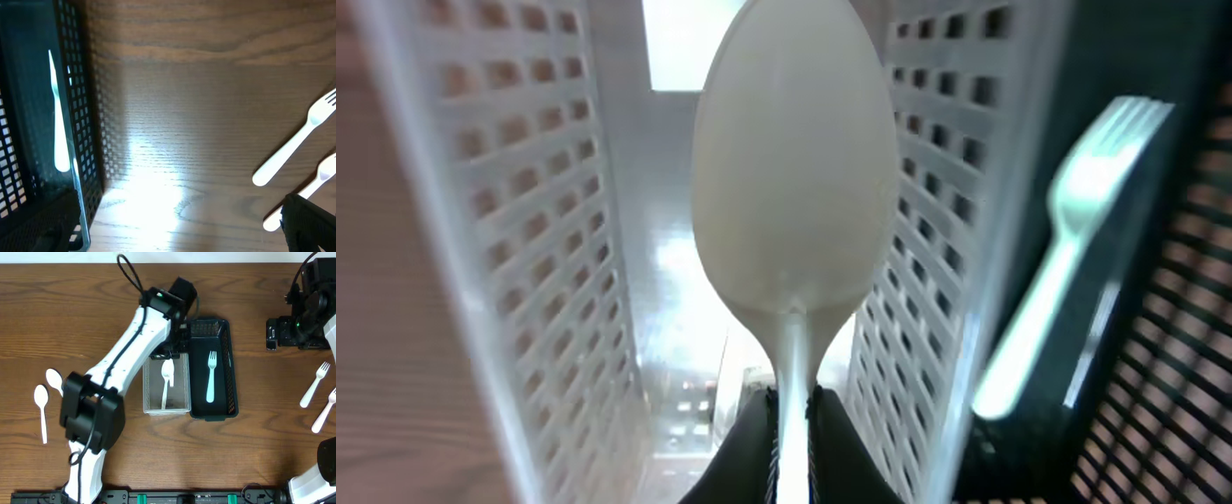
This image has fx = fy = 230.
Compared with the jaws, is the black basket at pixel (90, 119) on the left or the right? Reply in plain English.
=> Left, as far as I can tell.
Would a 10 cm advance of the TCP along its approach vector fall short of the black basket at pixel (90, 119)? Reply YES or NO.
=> YES
